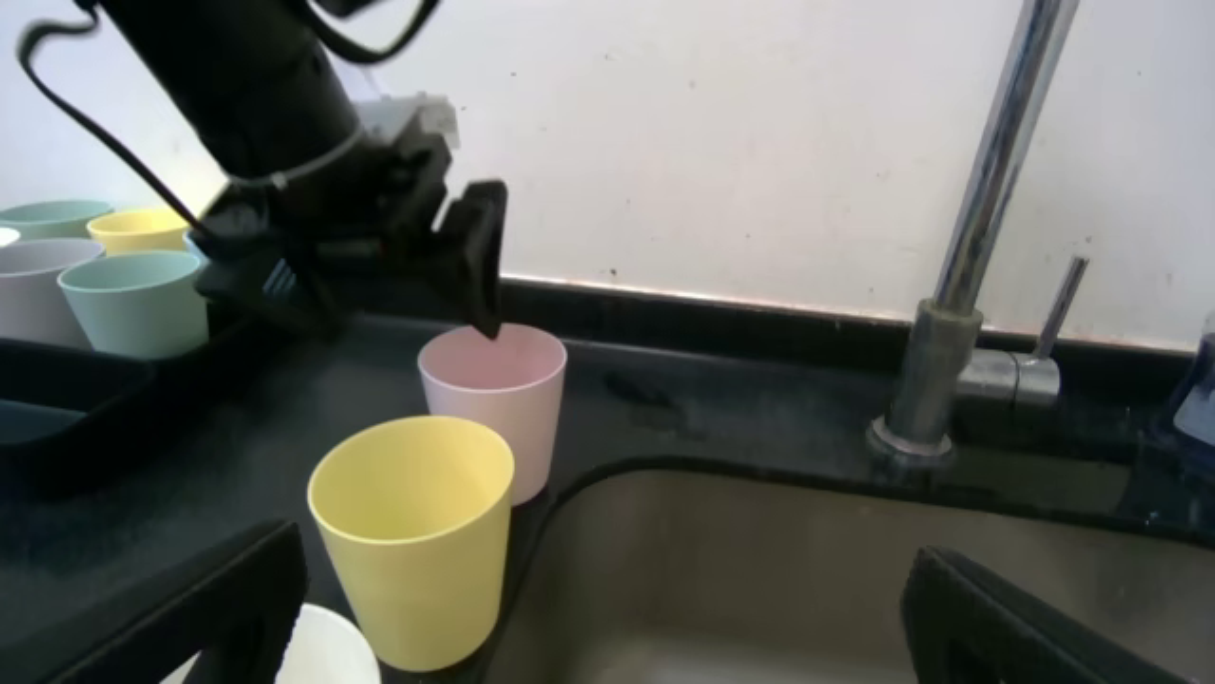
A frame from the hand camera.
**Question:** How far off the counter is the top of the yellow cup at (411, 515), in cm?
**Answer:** 8.1 centimetres

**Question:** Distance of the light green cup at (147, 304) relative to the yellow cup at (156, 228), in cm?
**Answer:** 17.3 centimetres

